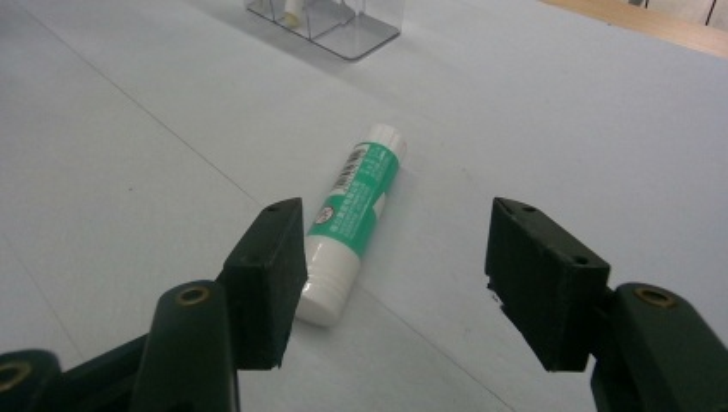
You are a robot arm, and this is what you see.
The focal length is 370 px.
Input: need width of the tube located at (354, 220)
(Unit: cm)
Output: 2.3cm
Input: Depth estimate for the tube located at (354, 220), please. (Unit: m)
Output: 0.151m
